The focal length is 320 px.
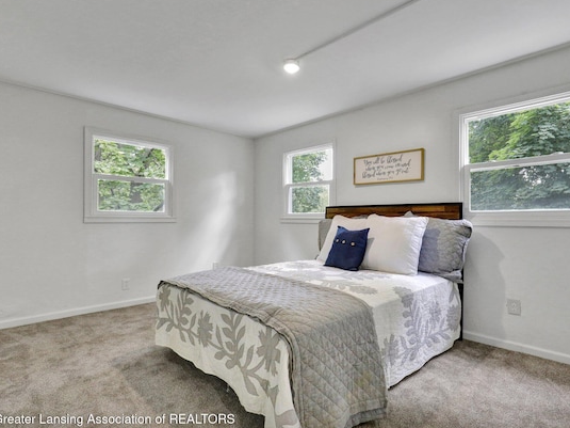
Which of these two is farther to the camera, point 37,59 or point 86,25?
point 37,59

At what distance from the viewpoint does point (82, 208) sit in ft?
11.6

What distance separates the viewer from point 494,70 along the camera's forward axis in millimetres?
2584

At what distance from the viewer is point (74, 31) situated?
7.31 ft

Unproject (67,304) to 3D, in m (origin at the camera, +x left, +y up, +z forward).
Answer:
(2.24, -0.94, 3.43)

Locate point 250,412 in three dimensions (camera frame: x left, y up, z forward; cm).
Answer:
(17, -99, 162)

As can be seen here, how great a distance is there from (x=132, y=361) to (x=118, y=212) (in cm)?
195

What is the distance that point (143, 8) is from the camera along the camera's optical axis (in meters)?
1.97

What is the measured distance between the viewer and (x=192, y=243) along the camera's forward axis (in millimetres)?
4408

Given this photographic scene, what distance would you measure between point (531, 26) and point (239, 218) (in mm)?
3963

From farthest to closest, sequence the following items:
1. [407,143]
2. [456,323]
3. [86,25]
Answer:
1. [407,143]
2. [456,323]
3. [86,25]

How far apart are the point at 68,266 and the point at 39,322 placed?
57 cm

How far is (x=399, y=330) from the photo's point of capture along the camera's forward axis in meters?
1.96

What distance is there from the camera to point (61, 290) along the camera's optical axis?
339cm

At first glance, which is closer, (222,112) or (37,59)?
(37,59)

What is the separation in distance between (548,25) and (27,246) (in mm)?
4620

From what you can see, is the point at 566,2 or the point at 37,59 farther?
the point at 37,59

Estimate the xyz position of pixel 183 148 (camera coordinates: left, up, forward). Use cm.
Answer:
(133, 87, 431)

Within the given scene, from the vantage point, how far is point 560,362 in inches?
87.6

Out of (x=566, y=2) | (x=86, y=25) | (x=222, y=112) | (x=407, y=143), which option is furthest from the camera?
(x=222, y=112)

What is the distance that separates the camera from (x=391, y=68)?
2654 mm

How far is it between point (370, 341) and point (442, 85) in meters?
2.45

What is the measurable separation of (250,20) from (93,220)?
2736 millimetres
